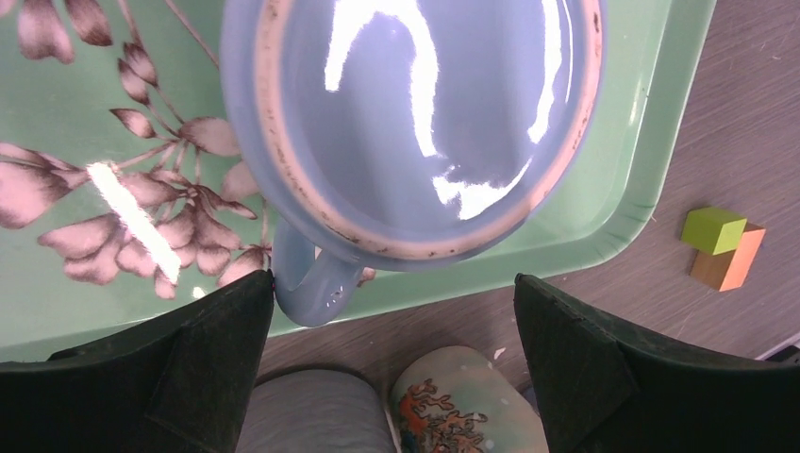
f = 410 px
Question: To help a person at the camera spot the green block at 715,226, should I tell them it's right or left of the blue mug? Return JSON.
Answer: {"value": "right"}

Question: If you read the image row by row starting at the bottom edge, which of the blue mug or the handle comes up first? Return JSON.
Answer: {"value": "the handle"}

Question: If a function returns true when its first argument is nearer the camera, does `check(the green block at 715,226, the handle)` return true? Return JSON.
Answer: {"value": "no"}

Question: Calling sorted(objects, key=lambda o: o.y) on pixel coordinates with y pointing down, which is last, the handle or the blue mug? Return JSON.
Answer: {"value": "the handle"}

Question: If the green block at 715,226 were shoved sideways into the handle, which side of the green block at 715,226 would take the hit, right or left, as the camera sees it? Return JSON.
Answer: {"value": "left"}

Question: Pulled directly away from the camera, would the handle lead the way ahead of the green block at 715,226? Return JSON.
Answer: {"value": "no"}

